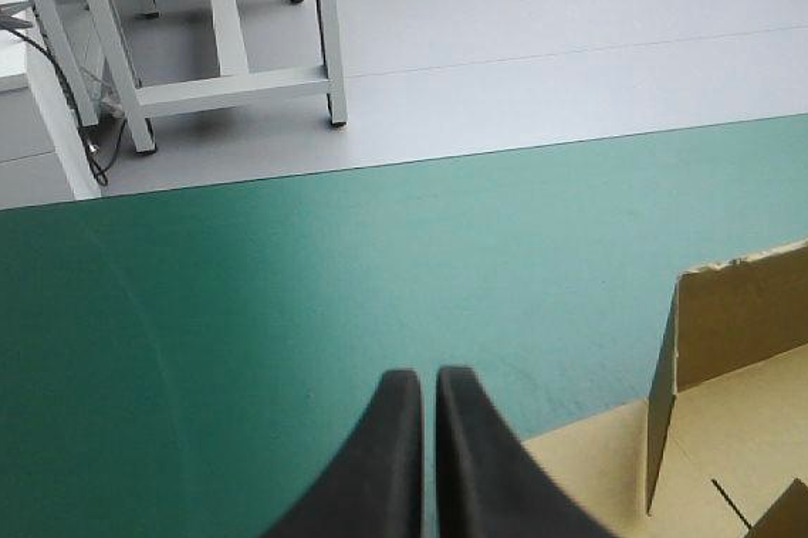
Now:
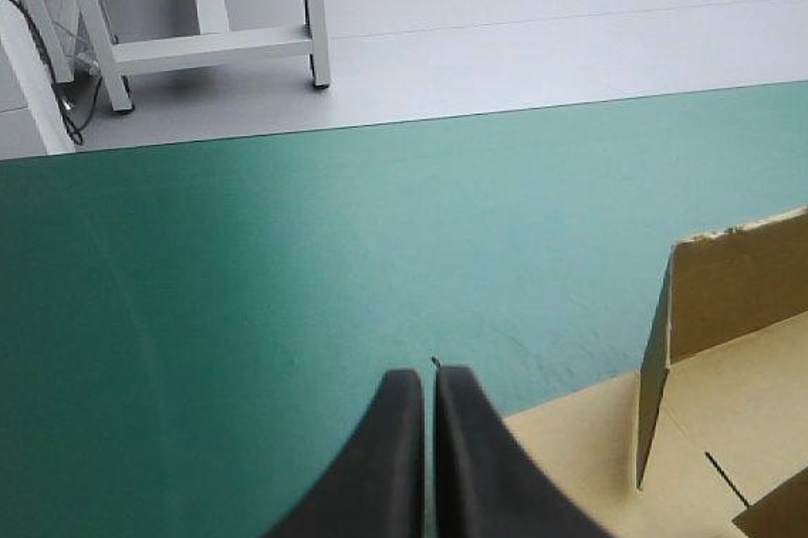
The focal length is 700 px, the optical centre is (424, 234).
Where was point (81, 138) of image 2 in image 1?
[105, 179]
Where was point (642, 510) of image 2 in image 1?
[650, 535]
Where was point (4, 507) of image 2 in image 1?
[32, 537]
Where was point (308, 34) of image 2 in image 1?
[325, 74]
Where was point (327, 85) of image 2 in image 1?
[344, 123]
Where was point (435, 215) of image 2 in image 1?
[445, 250]
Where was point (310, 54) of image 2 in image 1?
[327, 93]
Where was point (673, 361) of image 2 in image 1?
[680, 389]
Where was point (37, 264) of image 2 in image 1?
[65, 303]
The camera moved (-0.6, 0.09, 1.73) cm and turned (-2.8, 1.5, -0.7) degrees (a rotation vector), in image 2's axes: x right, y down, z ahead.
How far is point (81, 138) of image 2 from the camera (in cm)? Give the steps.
Match in image 1: (105, 179)
Lens distortion: small
Corrected for the turn = (105, 179) rotated by (2.8, -1.5, 0.7) degrees = (82, 139)
Shift in x = 82 − 81 = 1 px, too small to triangulate
Depth ≈ 187.3 cm
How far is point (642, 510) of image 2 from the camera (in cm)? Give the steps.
Match in image 1: (650, 535)
Lens distortion: small
Corrected for the turn = (650, 535) rotated by (2.8, -1.5, 0.7) degrees = (622, 496)
Shift in x = 622 − 642 = -20 px
Pixels from centre = 622 − 424 = 198 px
Depth = (focal length × move right − pixels from centre × move ahead) / shift = (700 × (-0.6) − 198 × 1.73) / (-20) = (-420 − 342.54) / (-20) = -762.54 / (-20) = 38.1 cm
